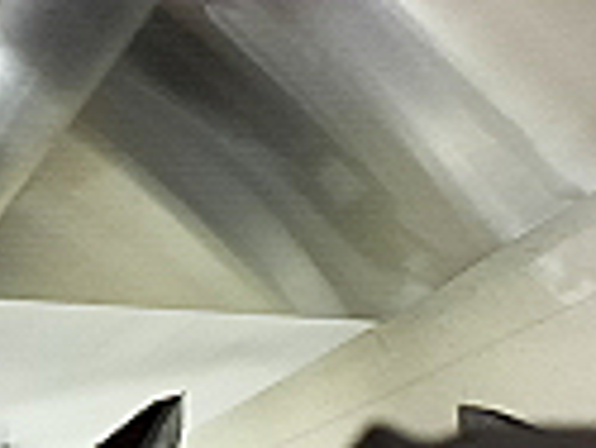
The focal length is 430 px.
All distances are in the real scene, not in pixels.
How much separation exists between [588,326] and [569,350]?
4.7cm

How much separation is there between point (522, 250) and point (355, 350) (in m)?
0.368

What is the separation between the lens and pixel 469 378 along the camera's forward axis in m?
0.779

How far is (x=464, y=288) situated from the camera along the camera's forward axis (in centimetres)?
80.7

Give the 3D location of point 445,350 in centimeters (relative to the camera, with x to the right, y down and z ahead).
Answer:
(26.4, 22.8, 80.6)

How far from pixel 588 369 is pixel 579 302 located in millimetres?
101

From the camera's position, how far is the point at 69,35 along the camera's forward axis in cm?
11.5

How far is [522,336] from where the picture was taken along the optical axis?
2.475ft

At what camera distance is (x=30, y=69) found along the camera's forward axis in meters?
0.117

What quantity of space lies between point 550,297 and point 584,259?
0.254 ft

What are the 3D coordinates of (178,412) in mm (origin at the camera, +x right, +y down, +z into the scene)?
(-35, 55, 122)

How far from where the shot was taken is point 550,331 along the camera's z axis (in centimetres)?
73.6

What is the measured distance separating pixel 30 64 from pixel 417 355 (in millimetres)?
827

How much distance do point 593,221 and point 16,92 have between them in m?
0.812

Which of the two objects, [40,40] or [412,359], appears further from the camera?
[412,359]

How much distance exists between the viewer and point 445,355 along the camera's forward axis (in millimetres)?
805

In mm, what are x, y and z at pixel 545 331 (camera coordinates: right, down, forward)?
(398, 174, 739)

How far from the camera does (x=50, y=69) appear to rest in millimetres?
119

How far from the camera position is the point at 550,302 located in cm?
74.0
